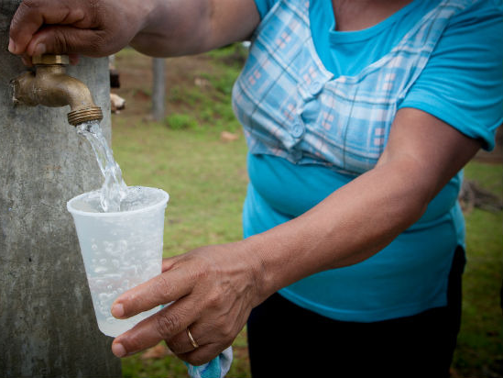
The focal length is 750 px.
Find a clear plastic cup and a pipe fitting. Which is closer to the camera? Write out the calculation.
Clear plastic cup: at (120, 249), depth ≈ 57.5 cm
Pipe fitting: at (56, 89), depth ≈ 63.8 cm
Compare the depths: 57.5 < 63.8
Closer: clear plastic cup
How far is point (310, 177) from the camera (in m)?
0.783
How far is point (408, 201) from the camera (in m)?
0.651
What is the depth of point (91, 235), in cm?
57.7
